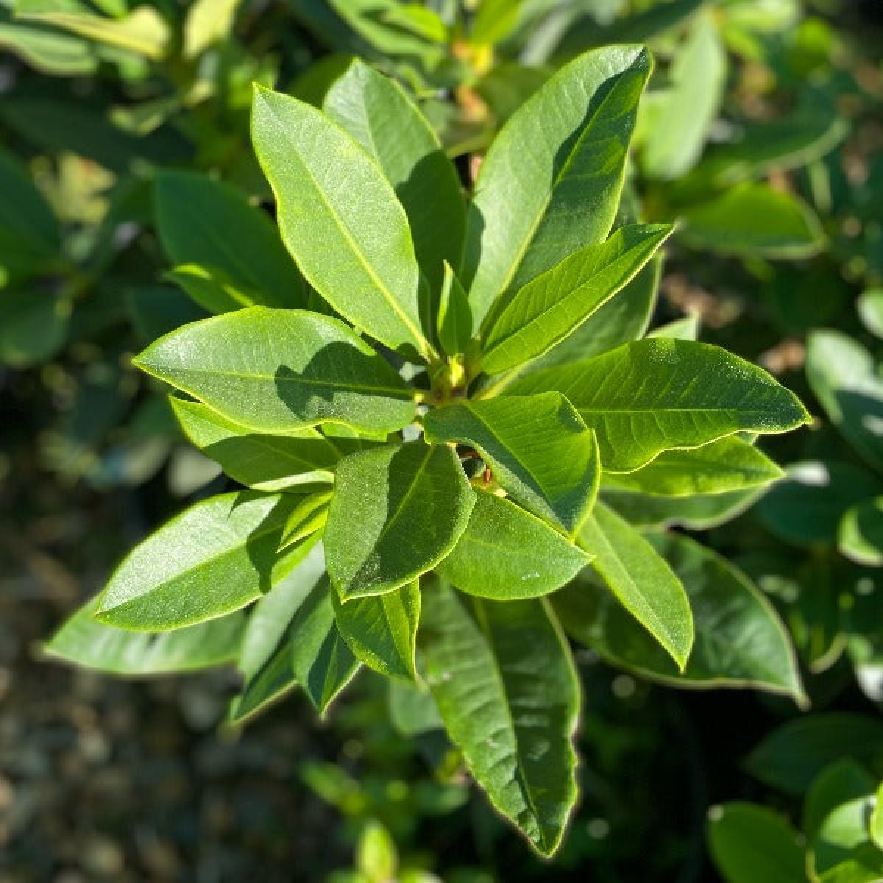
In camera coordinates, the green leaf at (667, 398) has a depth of 47.6 cm.
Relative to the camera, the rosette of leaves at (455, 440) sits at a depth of 48.1 cm.
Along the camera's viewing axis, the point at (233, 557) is 50.5 cm out.
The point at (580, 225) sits 51.8 cm from the camera.
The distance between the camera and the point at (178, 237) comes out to 57.6 cm.
